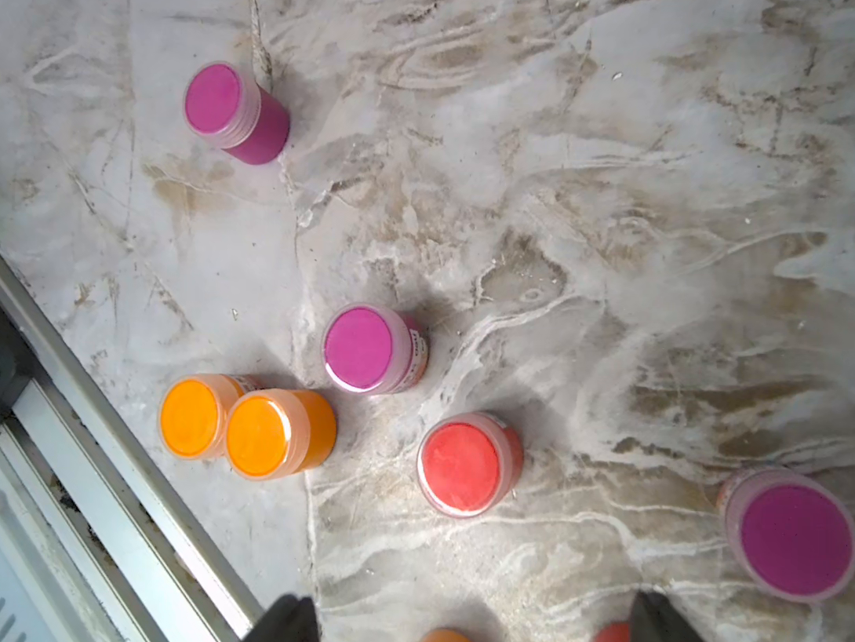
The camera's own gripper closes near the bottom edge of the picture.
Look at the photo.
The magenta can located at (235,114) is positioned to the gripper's left.
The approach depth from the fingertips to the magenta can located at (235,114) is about 0.18m.
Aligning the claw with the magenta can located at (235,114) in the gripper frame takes 0.10m left and 0.06m up.
